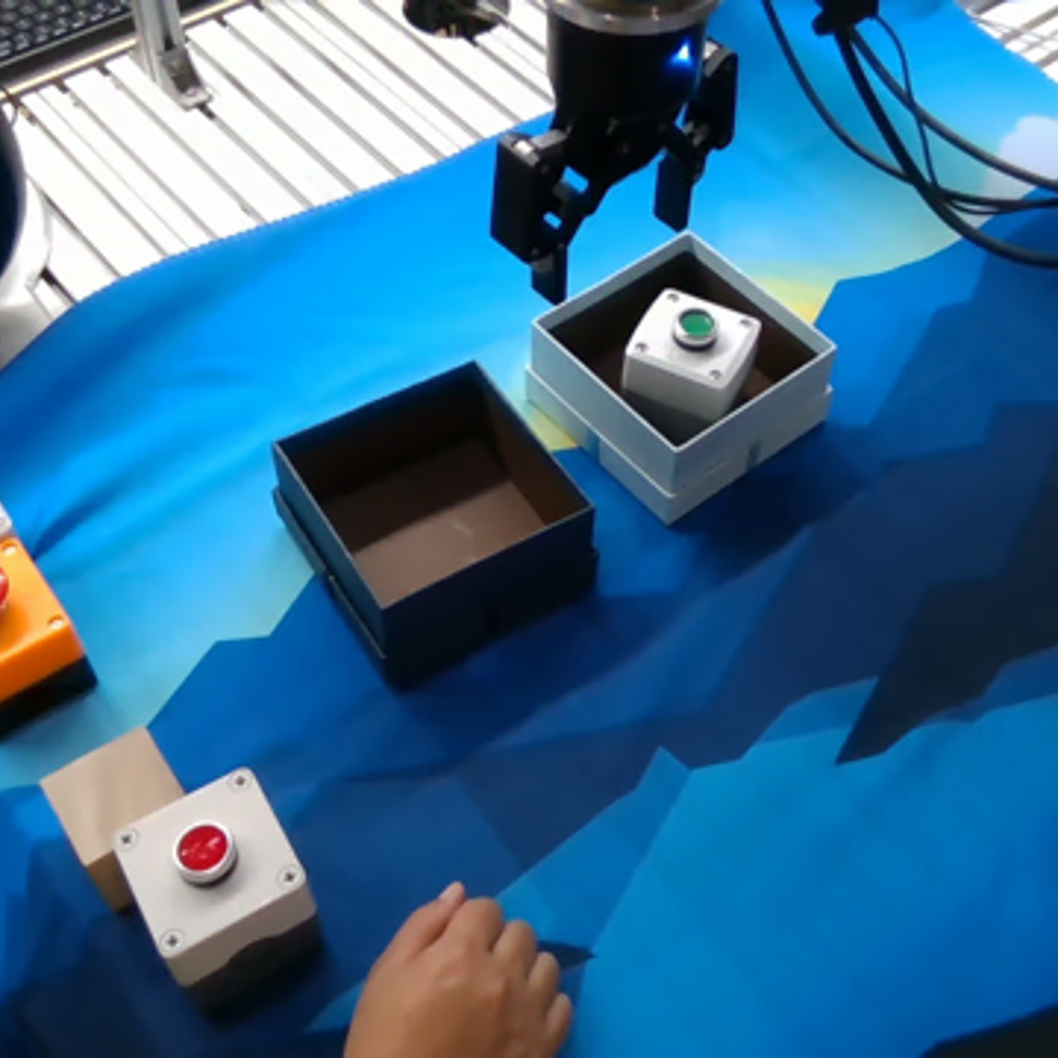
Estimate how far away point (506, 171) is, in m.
0.65
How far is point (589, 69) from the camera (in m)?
0.62
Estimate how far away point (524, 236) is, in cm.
66.4
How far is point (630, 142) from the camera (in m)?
0.66
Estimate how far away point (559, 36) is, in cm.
62.2
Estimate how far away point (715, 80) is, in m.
0.70
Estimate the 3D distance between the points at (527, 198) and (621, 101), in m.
0.06
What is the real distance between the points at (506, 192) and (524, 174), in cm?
1.9
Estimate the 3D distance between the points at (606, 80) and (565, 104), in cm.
2.9
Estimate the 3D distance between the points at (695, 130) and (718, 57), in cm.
4.9
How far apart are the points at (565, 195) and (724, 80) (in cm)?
10.5
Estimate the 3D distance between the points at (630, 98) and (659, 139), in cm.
6.8
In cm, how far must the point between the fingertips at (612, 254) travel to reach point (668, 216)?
4.3
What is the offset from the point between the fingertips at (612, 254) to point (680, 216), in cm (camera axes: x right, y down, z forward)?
3.8, -2.3, 0.8
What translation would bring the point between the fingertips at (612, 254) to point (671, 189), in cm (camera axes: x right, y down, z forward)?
3.2, -3.6, 0.2
